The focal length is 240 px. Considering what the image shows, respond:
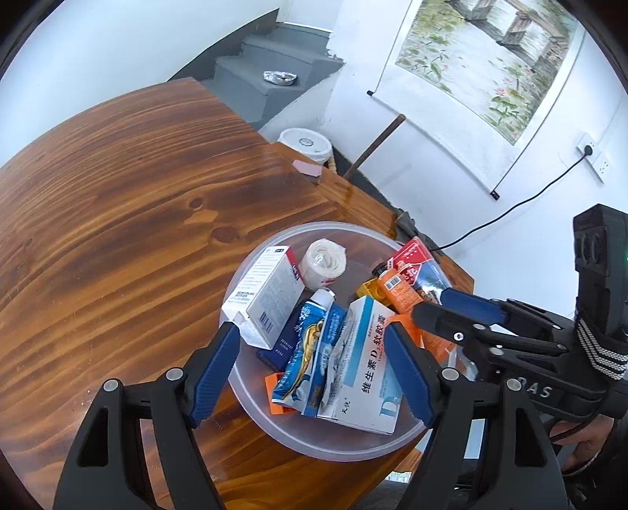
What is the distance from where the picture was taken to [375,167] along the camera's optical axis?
1175 mm

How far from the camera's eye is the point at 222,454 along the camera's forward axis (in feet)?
0.452

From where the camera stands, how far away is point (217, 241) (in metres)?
0.243

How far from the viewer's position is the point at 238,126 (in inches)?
14.90

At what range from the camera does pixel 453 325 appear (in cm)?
11.7

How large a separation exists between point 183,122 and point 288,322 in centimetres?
42.1

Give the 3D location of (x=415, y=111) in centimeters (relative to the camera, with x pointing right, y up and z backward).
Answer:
(46.4, 66.7, -83.8)

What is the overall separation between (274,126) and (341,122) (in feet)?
1.269

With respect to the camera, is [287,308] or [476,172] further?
[476,172]

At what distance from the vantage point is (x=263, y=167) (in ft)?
1.066

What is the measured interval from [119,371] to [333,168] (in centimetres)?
131.5

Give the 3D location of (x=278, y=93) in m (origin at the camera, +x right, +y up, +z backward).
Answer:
(-0.161, 0.865, -1.011)

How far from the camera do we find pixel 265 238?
0.259 meters

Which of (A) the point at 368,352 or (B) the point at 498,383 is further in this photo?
(A) the point at 368,352

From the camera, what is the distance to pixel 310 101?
1144 mm

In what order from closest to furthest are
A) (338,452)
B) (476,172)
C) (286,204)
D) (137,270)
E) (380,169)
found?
(338,452) → (137,270) → (286,204) → (476,172) → (380,169)

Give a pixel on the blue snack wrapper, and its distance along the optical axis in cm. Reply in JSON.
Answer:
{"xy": [310, 364], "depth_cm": 15.2}

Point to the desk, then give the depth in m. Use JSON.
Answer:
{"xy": [118, 235], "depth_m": 0.212}

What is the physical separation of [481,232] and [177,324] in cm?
108.4
